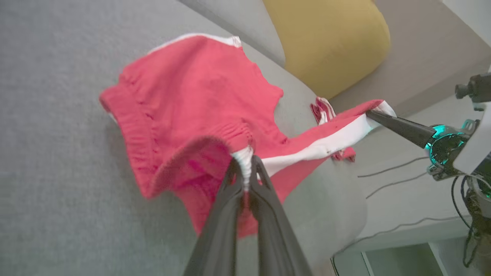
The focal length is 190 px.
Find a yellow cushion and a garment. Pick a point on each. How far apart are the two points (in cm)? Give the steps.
Yellow cushion: pixel (333, 31), depth ≈ 66.9 cm
Garment: pixel (190, 102), depth ≈ 21.0 cm
Offset in the image plane ≈ 53.1 cm
Depth offset = 66.9 − 21.0 = 45.9 cm
Total distance = √(offset in the image plane² + depth offset²) = √(53.1² + 45.9²) = 70.2 cm
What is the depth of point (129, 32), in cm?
20.7
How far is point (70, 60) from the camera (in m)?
0.151
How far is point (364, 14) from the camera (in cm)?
63.9
